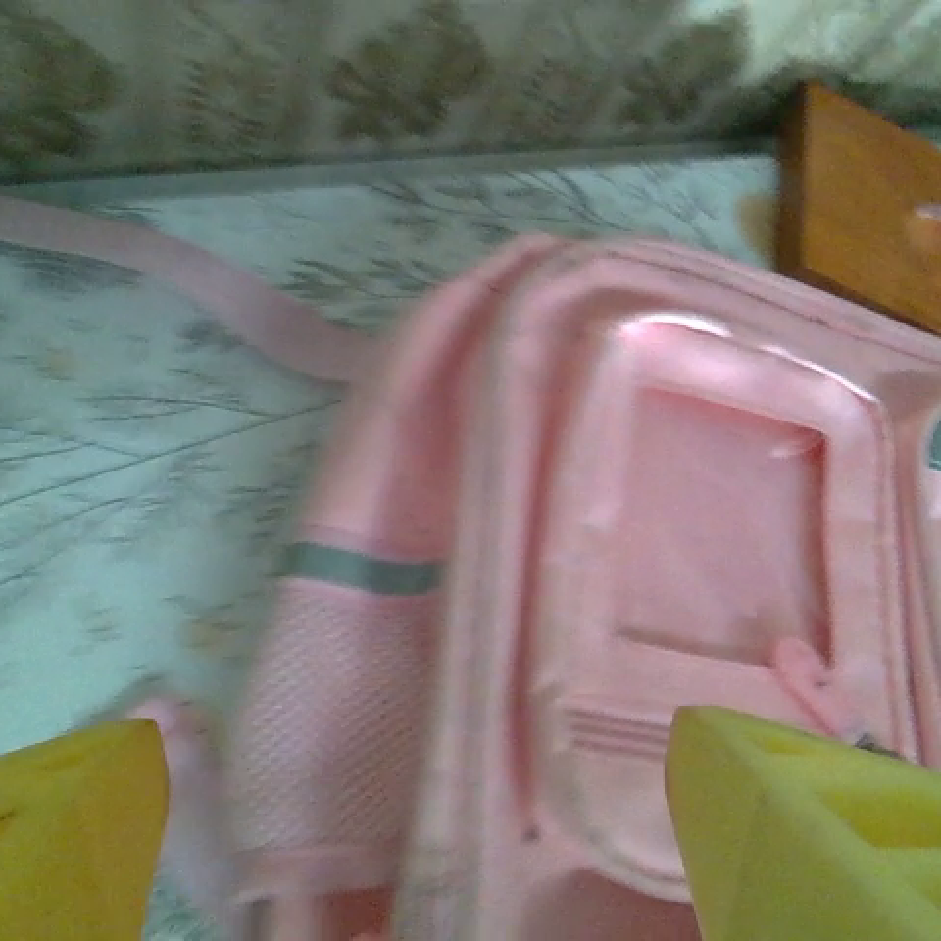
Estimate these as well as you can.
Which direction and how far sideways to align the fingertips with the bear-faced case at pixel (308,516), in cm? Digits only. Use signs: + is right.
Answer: Can't see any bear-faced case
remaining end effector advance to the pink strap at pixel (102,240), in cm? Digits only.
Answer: 19.4
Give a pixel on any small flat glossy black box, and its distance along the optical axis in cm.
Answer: Not in this picture
